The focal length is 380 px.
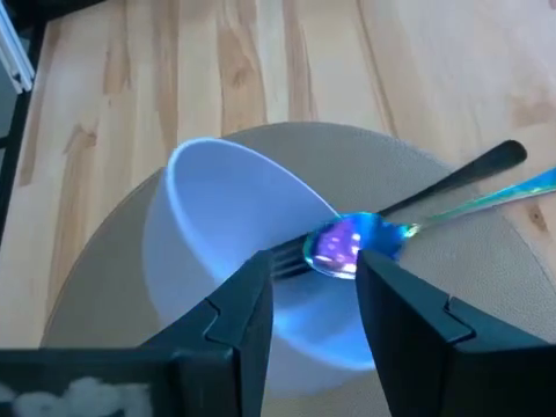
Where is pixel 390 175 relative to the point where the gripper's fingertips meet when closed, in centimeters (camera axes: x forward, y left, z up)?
(16.8, -7.1, 4.2)

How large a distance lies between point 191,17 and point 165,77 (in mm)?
79

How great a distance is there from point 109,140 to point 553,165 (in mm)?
373

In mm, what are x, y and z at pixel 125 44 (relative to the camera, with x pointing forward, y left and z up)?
(419, 169, 182)

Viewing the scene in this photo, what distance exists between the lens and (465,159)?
10.44 inches

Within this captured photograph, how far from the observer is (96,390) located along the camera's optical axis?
0.04 m

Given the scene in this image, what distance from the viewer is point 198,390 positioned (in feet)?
0.13

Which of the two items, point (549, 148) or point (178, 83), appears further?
point (178, 83)

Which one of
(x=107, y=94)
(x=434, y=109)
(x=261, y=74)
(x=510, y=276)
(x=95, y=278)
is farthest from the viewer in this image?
(x=107, y=94)

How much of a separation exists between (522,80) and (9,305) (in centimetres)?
45.8

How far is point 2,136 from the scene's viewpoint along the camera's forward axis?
1726 mm

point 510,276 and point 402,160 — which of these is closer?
point 510,276

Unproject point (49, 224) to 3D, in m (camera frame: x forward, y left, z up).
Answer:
(0.353, 0.213, -0.014)

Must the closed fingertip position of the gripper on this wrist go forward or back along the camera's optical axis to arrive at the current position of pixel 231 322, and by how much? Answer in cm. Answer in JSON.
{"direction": "back", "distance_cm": 4.4}

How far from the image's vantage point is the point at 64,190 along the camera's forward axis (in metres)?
0.36

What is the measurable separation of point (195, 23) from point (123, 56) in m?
0.09

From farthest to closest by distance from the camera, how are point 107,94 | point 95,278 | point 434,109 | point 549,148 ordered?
point 107,94, point 95,278, point 434,109, point 549,148

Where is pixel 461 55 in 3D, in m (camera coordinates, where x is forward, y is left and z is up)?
(0.296, -0.147, 0.123)

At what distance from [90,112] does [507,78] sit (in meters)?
0.39

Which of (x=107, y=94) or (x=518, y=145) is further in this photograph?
(x=107, y=94)

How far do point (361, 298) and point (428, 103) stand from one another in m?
0.23

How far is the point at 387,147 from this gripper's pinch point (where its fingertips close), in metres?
0.20

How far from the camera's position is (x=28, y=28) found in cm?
47.6

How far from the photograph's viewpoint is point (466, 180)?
259mm

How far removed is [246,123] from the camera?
33.1 cm

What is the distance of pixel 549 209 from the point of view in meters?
0.24

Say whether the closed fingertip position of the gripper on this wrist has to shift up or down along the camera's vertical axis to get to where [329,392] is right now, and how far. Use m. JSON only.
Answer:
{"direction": "down", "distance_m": 0.097}
